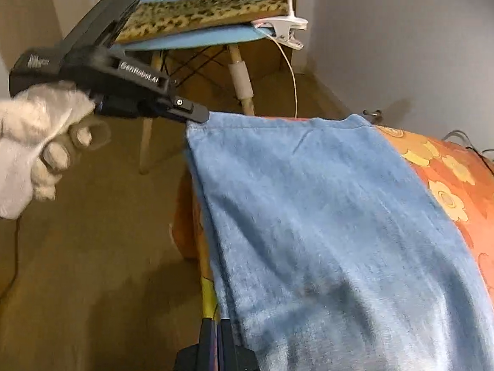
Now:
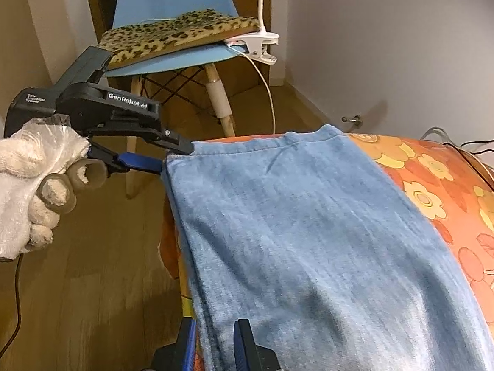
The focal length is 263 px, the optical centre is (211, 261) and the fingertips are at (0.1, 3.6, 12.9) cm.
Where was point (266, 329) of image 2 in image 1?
[293, 319]
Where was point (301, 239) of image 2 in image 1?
[330, 225]
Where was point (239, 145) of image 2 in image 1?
[264, 121]
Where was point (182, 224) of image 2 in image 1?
[206, 200]
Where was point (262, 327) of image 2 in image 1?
[288, 316]
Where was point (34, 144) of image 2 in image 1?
[39, 111]
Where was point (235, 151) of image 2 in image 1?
[260, 126]
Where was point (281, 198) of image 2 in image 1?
[309, 181]
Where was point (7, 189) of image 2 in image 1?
[12, 149]
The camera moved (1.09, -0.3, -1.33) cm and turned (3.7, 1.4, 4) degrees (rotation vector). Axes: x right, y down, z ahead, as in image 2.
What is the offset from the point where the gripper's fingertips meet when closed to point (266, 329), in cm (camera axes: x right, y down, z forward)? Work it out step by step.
Match in image 1: (293, 319)
Lens distortion: too large to triangulate
Depth ≈ 14.0 cm
Right of the camera ≈ 3.1 cm
Down from the camera ≈ 3.8 cm
Offset = (right, down, depth) - fingertips = (3.1, 3.8, 14.0) - (0.1, 3.6, 12.9) = (3.0, 0.2, 1.1) cm
Is that point where the fingertips would close? maybe
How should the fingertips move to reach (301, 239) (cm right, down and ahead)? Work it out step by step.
Match in image 1: (330, 225)
Lens distortion: too large to triangulate
Depth ≈ 17.8 cm
Right of the camera ≈ 6.4 cm
Down from the camera ≈ -1.5 cm
Offset = (right, down, depth) - fingertips = (6.4, -1.5, 17.8) - (0.1, 3.6, 12.9) = (6.3, -5.1, 4.9) cm
Is that point where the fingertips would close? no
